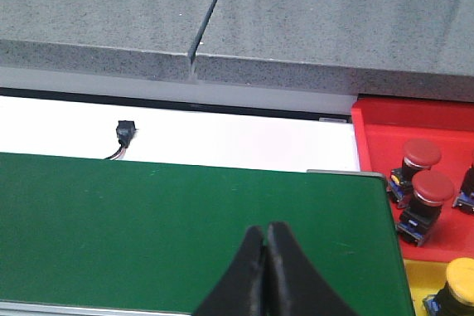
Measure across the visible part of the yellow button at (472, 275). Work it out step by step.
Real span ≈ 3.6 cm
Edges: (472, 259), (472, 305)
Apparent span = 305 − 259 = 46 px
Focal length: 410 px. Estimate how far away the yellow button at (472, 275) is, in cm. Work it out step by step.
Depth = focal length × real span / apparent span = 410 × 3.6 / 46 = 32.1 cm
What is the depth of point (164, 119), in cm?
56.4
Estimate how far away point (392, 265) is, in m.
0.329
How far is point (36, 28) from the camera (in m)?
0.540
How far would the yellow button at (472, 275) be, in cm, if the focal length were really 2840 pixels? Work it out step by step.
Depth = focal length × real span / apparent span = 2840 × 3.6 / 46 = 222.3 cm
